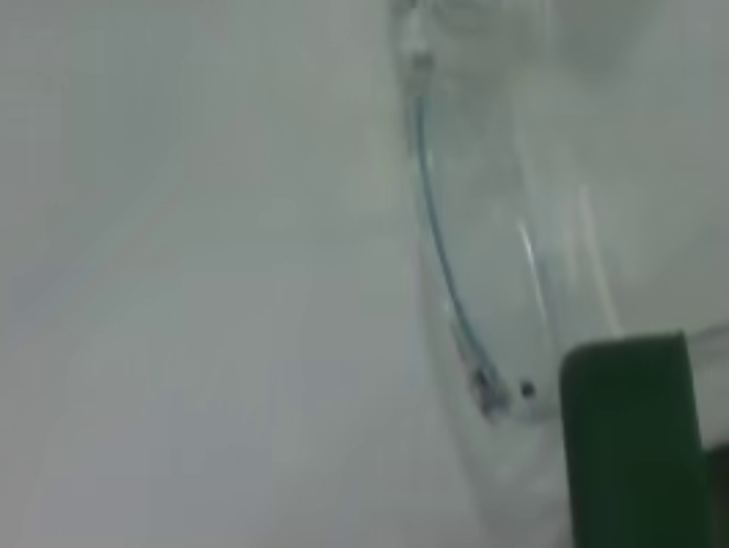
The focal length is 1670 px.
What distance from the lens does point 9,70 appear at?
1.218ft

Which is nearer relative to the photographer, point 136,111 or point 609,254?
point 609,254

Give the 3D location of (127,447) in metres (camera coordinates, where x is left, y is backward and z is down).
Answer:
(0.046, -0.328, 0.034)

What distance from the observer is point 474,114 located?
0.32 metres

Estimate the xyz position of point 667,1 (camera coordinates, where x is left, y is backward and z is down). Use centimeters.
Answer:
(-5.7, -31.2, -5.1)

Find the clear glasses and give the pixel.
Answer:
[477, 144]

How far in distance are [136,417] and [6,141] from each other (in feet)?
0.25

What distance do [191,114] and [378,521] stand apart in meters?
0.10

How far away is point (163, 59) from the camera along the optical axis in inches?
13.98

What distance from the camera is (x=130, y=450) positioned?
0.33m

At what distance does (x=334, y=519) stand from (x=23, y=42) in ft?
0.45

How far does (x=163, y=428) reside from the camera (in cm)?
32.7

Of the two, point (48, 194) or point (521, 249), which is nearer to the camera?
point (521, 249)

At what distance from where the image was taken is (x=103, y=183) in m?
0.35

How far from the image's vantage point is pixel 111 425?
331 mm

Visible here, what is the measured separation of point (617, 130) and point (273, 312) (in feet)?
0.24

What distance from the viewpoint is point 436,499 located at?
11.81 inches
